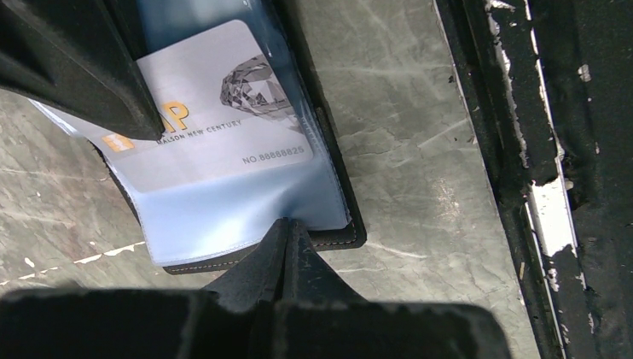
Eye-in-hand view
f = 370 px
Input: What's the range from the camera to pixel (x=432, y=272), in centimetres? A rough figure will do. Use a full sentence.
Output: Pixel (x=432, y=272) sits 15 cm from the camera.
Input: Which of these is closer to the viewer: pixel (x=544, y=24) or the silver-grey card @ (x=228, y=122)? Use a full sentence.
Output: Between pixel (x=544, y=24) and the silver-grey card @ (x=228, y=122), the one closer to the camera is pixel (x=544, y=24).
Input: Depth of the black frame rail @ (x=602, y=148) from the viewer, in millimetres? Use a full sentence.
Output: The depth of the black frame rail @ (x=602, y=148) is 112 mm.
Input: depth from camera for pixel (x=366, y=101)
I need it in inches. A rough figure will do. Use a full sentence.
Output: The distance from the camera to pixel (x=366, y=101) is 5 in.
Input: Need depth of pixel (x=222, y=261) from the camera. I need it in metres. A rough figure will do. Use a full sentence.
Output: From where the picture was taken, pixel (x=222, y=261) is about 0.17 m away.
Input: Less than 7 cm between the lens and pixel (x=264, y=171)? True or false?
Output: false
